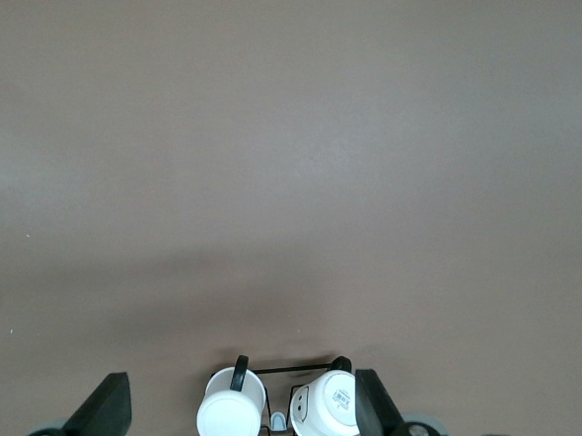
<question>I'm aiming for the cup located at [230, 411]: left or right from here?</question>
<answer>left</answer>
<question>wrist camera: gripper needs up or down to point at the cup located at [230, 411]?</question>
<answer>down</answer>
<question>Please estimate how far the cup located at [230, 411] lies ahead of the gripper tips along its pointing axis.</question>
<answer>~32.6cm</answer>
